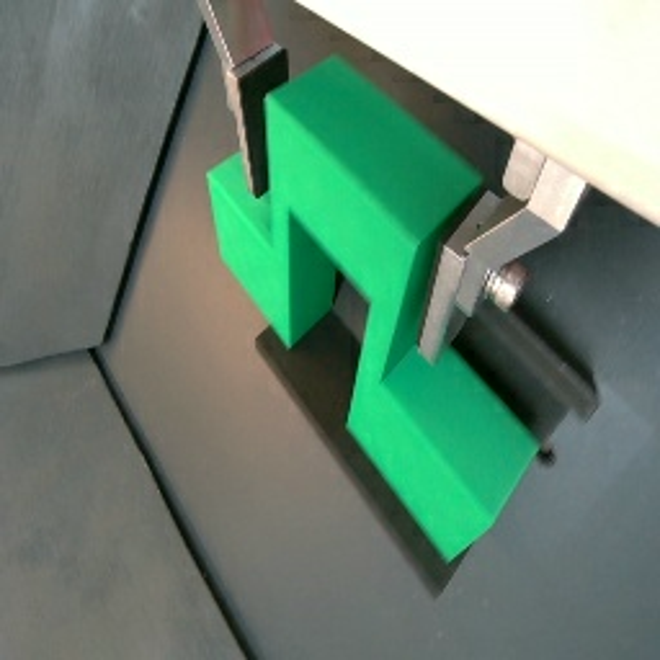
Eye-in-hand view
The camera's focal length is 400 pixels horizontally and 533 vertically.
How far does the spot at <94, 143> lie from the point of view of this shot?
27.9 cm or so.
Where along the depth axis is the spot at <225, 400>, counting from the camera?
About 27.0 cm from the camera.
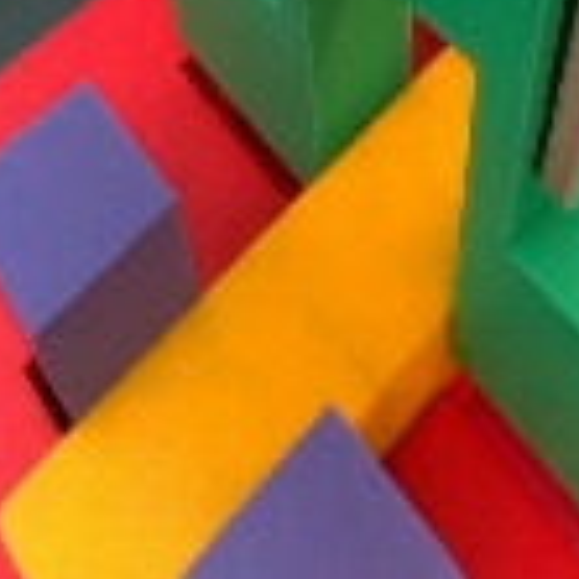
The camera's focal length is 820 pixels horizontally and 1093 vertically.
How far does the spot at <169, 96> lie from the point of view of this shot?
22.7 cm or so.
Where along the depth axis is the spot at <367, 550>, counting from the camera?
About 12.3 cm from the camera.
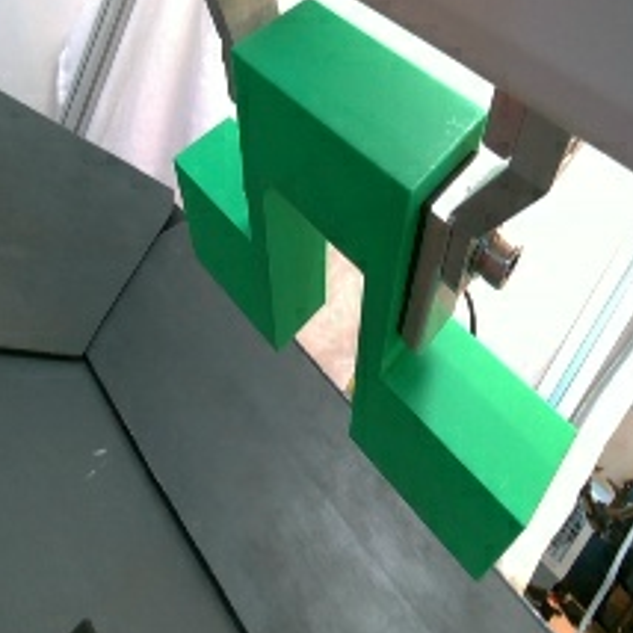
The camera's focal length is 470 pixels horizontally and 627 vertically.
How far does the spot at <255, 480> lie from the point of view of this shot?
47.1 cm or so.
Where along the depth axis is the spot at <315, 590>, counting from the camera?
About 41.7 cm from the camera.
